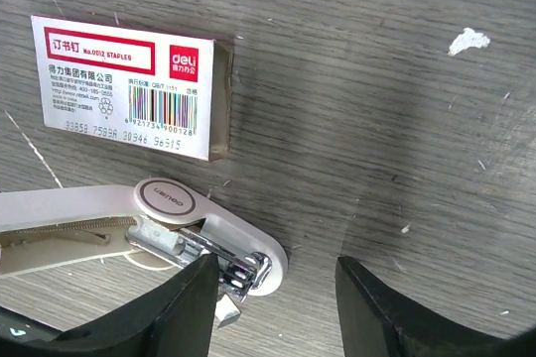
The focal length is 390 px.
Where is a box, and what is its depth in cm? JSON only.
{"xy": [150, 89], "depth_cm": 12.6}
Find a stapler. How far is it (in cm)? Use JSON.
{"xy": [159, 223], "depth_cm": 14.2}
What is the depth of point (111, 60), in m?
0.127
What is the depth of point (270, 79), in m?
0.131
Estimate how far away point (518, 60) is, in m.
0.110
